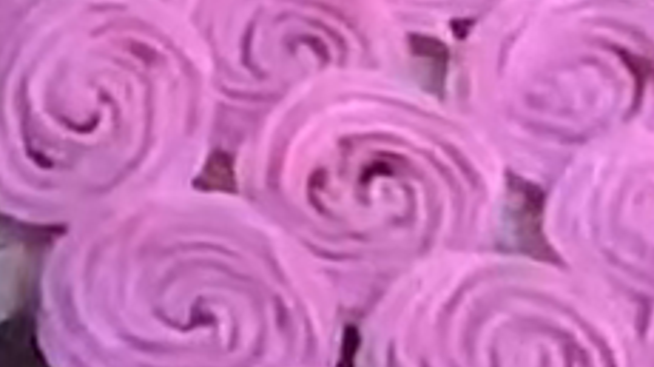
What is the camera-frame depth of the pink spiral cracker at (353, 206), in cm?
56.5
